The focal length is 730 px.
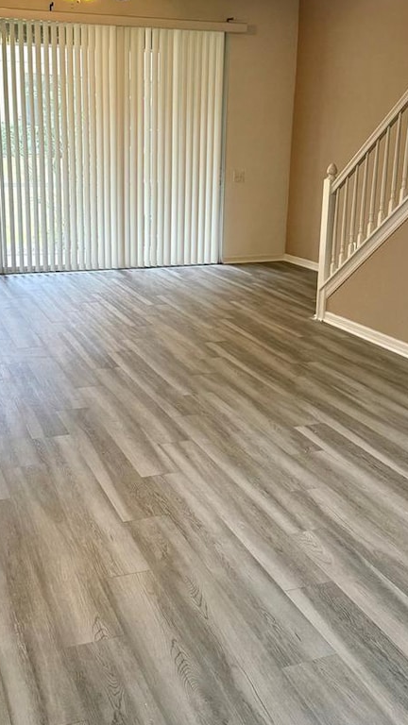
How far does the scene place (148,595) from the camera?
8.28ft

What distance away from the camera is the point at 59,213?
7560mm

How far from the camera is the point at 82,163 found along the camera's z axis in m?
7.50

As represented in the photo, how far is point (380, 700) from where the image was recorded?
2105mm

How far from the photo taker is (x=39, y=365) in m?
4.76

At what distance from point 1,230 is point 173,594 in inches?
224

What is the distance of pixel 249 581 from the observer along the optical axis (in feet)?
8.60

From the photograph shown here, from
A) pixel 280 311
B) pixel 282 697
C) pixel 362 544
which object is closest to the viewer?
pixel 282 697

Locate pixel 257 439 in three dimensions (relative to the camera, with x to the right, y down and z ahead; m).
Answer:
(0.28, 0.40, 3.82)

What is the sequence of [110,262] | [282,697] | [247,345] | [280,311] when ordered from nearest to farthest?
[282,697], [247,345], [280,311], [110,262]

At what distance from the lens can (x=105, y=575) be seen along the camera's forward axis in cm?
263

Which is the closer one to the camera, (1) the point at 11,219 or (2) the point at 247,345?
(2) the point at 247,345

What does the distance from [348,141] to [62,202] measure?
3.06 m

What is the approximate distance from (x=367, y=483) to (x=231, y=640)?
1.28 metres

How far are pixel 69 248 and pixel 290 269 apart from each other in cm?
254

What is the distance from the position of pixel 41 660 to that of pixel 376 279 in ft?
13.3

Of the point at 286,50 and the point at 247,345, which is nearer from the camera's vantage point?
the point at 247,345

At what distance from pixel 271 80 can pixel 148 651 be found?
287 inches

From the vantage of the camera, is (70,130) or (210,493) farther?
(70,130)

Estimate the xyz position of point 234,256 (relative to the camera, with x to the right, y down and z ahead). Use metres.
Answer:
(0.36, -1.27, 8.60)

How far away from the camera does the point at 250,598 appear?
253 centimetres

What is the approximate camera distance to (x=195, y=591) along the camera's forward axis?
2.56 m

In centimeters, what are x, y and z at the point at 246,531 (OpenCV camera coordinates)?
(17, 67, 295)
